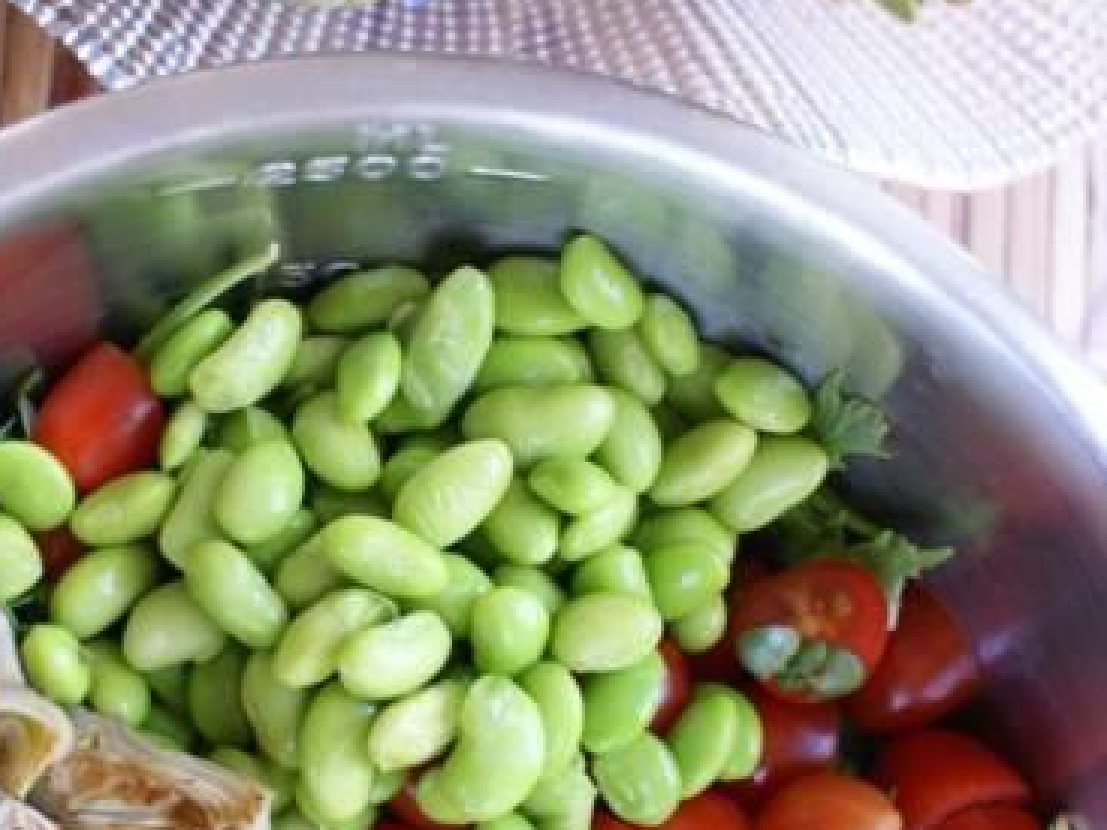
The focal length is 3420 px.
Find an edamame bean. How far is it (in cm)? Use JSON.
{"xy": [447, 342], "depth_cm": 46.7}
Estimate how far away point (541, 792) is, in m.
0.47
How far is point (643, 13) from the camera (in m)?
0.55
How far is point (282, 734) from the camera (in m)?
0.46
